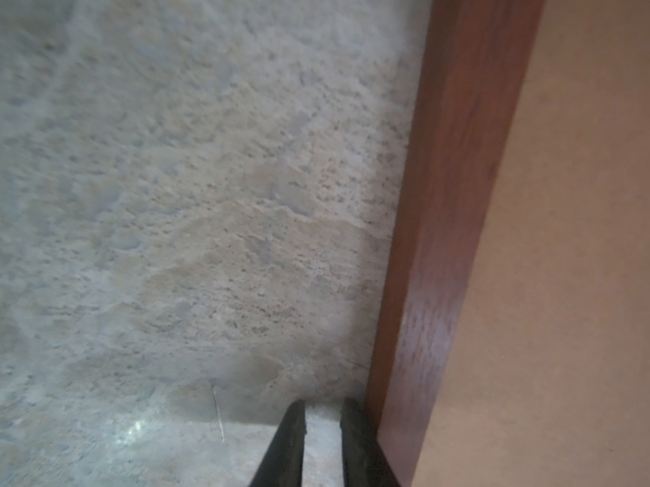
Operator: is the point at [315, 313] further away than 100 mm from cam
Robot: no
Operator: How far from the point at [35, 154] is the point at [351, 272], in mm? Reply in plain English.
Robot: Going straight from the point at [351, 272] to the point at [35, 154] covers 79 mm.
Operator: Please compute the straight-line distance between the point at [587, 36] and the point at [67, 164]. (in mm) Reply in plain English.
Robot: Going straight from the point at [587, 36] to the point at [67, 164] covers 122 mm.
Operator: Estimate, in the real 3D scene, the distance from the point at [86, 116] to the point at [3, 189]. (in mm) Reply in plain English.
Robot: The actual distance between the point at [86, 116] and the point at [3, 189] is close to 27 mm.
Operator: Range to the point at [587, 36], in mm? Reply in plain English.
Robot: From the viewpoint of this photo, the point at [587, 36] is 63 mm away.
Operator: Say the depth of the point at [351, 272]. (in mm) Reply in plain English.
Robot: The camera is separated from the point at [351, 272] by 76 mm.
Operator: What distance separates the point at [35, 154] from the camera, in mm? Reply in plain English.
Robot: Seen from the camera, the point at [35, 154] lies at a depth of 64 mm.
